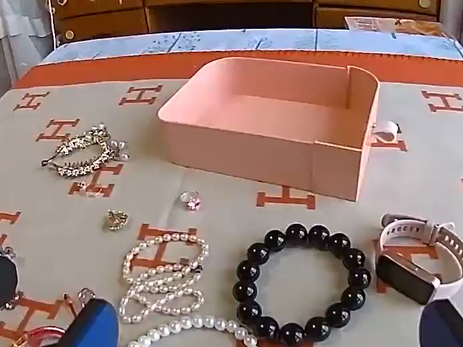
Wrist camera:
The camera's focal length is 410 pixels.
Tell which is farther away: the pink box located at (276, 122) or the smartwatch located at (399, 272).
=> The pink box
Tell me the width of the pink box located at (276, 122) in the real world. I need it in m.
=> 0.184 m
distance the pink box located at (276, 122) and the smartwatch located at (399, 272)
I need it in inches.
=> 8.1 in
